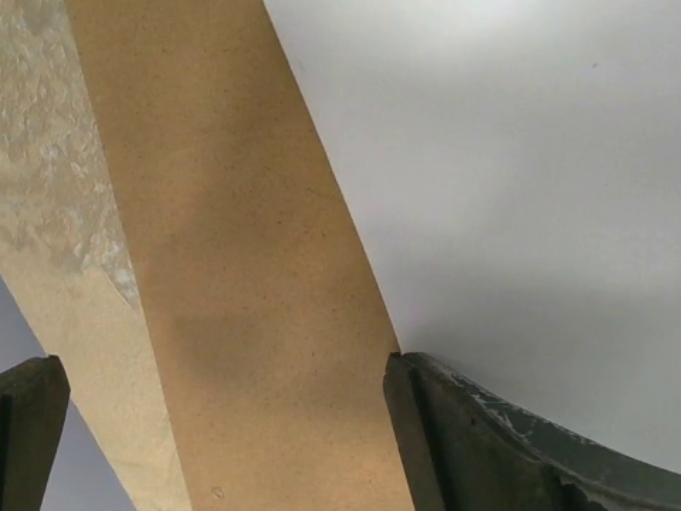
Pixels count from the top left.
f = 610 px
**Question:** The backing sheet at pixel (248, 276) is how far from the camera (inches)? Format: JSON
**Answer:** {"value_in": 6.4}

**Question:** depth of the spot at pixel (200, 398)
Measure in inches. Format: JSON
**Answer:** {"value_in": 7.3}

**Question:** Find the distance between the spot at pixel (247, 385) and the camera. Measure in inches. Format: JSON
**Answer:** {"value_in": 7.0}

